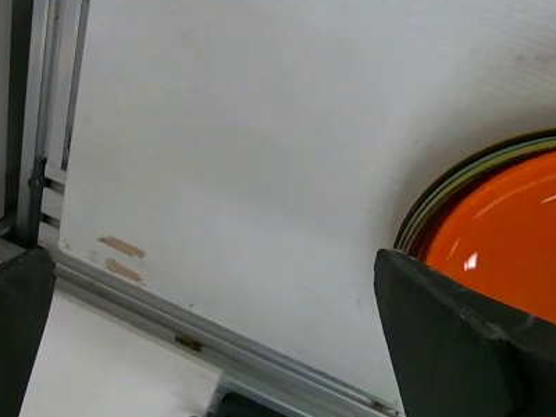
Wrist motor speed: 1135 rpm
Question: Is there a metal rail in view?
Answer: Yes, there is

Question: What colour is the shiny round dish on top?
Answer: Bright orange

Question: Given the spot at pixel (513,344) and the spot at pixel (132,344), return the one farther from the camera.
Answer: The spot at pixel (132,344).

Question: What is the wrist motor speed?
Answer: The wrist motor speed is 1135 rpm.

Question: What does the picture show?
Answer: A scuffed white surface edged with metal rails, with an orange round dish on a stack at the right and black gripper fingers at the bottom.

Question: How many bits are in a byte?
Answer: Eight bits

